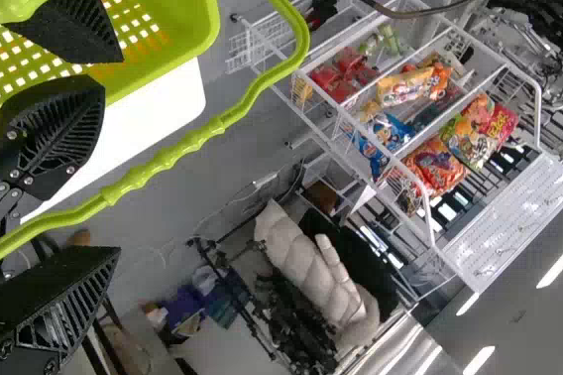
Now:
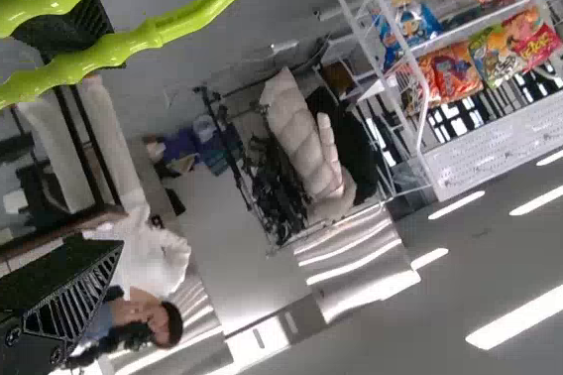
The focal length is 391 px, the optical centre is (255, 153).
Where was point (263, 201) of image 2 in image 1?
[286, 345]
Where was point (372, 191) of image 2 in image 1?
[394, 302]
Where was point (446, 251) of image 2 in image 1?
[493, 348]
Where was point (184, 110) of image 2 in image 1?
[181, 267]
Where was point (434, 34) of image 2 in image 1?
[407, 136]
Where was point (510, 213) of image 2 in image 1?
[538, 287]
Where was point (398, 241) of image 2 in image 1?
[439, 349]
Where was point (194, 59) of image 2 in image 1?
[183, 212]
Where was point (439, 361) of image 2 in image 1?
out of view
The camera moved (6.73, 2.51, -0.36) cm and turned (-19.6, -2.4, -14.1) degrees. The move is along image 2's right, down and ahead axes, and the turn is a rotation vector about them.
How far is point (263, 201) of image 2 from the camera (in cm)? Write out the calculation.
Same point in image 1: (286, 345)
Lens distortion: small
Without the rotation = (286, 345) rotated by (19.6, 2.4, 14.1) degrees = (271, 203)
Shift in x = 271 - 263 = 8 px, too small to triangulate
Estimated depth ≈ 322.4 cm
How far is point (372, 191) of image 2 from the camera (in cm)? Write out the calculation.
Same point in image 1: (394, 302)
Lens distortion: small
Without the rotation = (394, 302) rotated by (19.6, 2.4, 14.1) degrees = (379, 193)
Shift in x = 379 - 372 = 7 px, too small to triangulate
Estimated depth ≈ 326.3 cm
